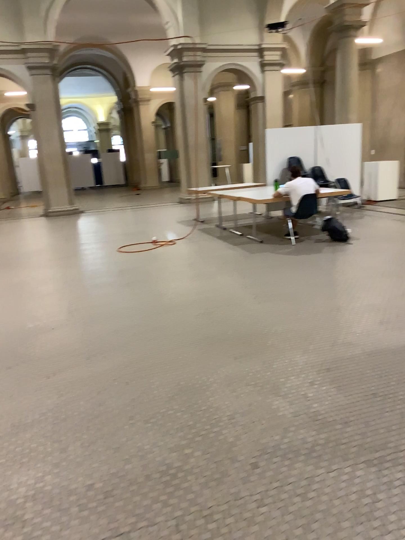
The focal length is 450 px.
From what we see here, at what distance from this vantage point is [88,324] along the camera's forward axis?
4.25 meters

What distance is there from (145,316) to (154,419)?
1780 mm

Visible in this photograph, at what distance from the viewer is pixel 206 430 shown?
8.27ft

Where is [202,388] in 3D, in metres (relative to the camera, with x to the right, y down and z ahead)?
(0.01, 0.83, 2.98)

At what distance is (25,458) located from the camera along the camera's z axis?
240cm

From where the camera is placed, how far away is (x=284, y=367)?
320 centimetres

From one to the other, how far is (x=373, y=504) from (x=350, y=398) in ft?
2.80

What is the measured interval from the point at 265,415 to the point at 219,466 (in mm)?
503

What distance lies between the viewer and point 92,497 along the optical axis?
208 cm

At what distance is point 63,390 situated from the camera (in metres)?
3.09

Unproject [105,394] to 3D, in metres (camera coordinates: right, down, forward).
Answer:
(-0.64, 0.87, 3.00)

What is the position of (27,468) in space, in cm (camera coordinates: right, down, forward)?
(-90, 106, 232)

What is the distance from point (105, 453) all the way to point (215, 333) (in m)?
1.66

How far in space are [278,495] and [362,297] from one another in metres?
2.83

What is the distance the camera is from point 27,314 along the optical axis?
4.64 metres

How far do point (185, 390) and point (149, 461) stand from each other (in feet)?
2.35

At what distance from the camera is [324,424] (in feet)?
8.21

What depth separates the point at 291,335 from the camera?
147 inches
